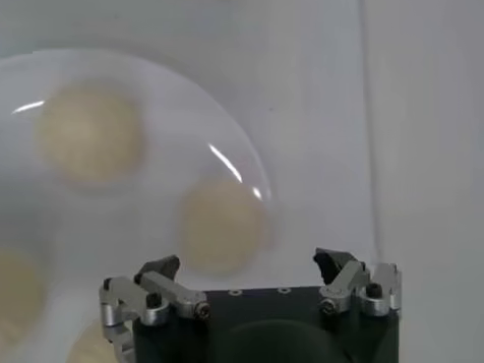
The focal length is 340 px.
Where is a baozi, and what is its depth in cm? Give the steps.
Position in the image: (223, 225)
Edges: (222, 178), (222, 276)
Apparent span = 276 − 178 = 98 px
Physical span ≈ 9.7 cm
Depth = focal length × physical span / apparent span = 340 × 9.7 / 98 = 33.7 cm
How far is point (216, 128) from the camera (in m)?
0.342
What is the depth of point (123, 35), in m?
0.327
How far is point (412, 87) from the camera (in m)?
0.511
